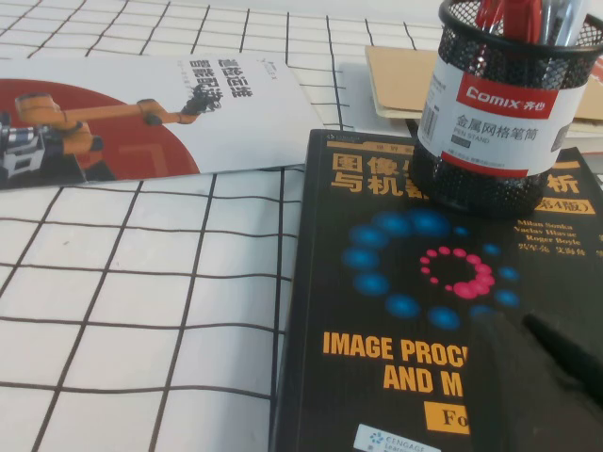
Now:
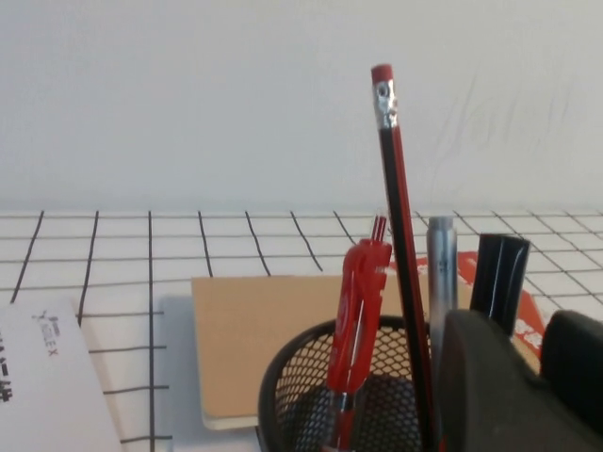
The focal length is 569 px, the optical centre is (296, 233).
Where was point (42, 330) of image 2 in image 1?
[265, 67]
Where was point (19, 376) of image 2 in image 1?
[255, 87]
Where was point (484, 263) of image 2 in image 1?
moved
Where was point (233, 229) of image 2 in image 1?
[392, 31]
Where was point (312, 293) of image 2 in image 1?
hidden
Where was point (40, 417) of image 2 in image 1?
[271, 106]
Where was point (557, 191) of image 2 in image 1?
out of view
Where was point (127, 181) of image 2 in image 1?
out of view
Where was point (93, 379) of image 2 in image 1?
[301, 94]
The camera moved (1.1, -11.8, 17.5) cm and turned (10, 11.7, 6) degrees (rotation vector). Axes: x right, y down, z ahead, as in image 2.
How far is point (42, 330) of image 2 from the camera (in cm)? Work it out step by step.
Match in image 1: (265, 67)
Lens distortion: small
With the camera's turn undone = (265, 67) rotated by (-10, -11.7, -6) degrees = (136, 177)
Disparity in y = 177 - 330 = -153 px
Pixels from centre = 177 - 233 = -56 px
Depth = (focal length × move down - pixels from centre × move ahead) / disparity = (569 × (-11.8) - (-56) × 17.5) / (-153) = (-6714.2 - (-980)) / (-153) = -5734.2 / (-153) = 37.5 cm
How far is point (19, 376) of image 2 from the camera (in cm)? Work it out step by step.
Match in image 1: (255, 87)
Lens distortion: small
With the camera's turn undone = (255, 87) rotated by (-10, -11.7, -6) degrees = (127, 197)
Disparity in y = 197 - 376 = -179 px
Pixels from centre = 197 - 233 = -36 px
Depth = (focal length × move down - pixels from centre × move ahead) / disparity = (569 × (-11.8) - (-36) × 17.5) / (-179) = (-6714.2 - (-630)) / (-179) = -6084.2 / (-179) = 34.0 cm
